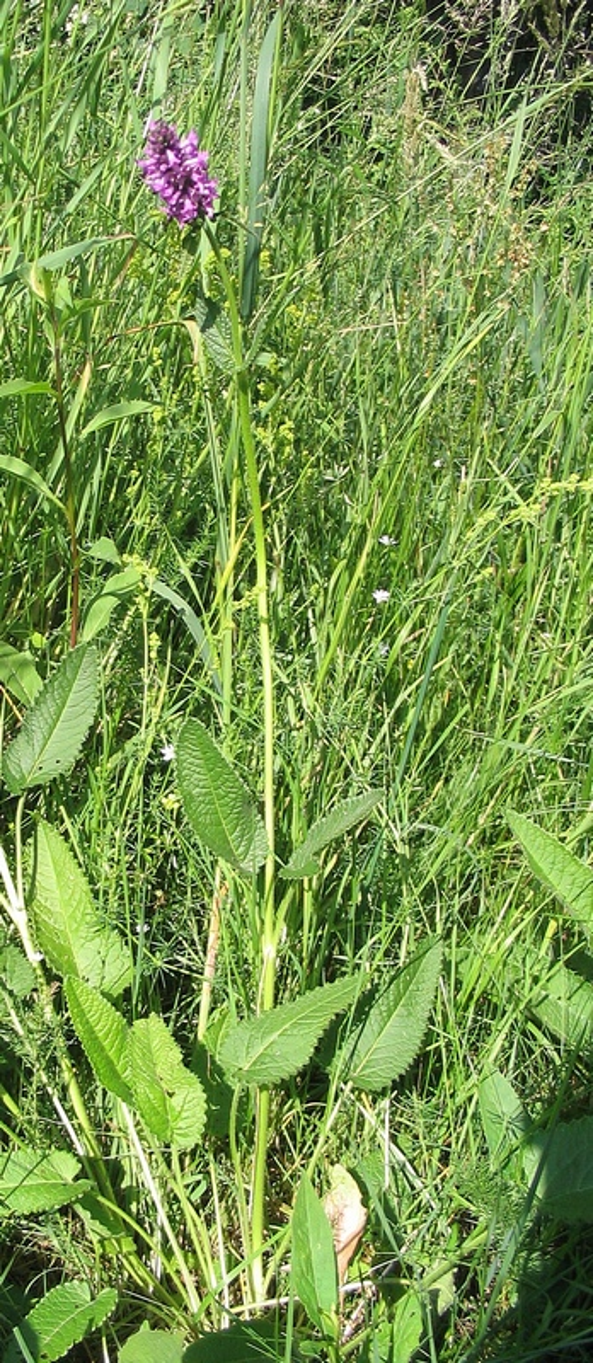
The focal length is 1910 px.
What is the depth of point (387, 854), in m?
1.02
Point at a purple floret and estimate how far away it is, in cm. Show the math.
Position in the image: (178, 172)
Endpoints: (154, 123), (200, 217)
Span in the image = sqrt((200 - 154)^2 + (217 - 123)^2) = 105 px
Physical span ≈ 5.0 cm
Distance from the camera = focal length * physical span / span in the image = 1910 * 5.0 / 105 = 91.0 cm
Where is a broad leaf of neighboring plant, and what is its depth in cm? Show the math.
Position in the image: (74, 919)
Endpoints: (38, 825), (106, 992)
Span in the image = sqrt((106 - 38)^2 + (992 - 825)^2) = 180 px
Physical span ≈ 9.0 cm
Distance from the camera = focal length * physical span / span in the image = 1910 * 9.0 / 180 = 95.5 cm
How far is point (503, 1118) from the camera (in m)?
0.91
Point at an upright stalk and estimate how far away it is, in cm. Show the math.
Position in the image: (264, 701)
Endpoints: (213, 232), (256, 1297)
Span in the image = sqrt((256 - 213)^2 + (1297 - 232)^2) = 1066 px
Physical span ≈ 49.8 cm
Distance from the camera = focal length * physical span / span in the image = 1910 * 49.8 / 1066 = 89.2 cm
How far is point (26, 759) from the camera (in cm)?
97.3
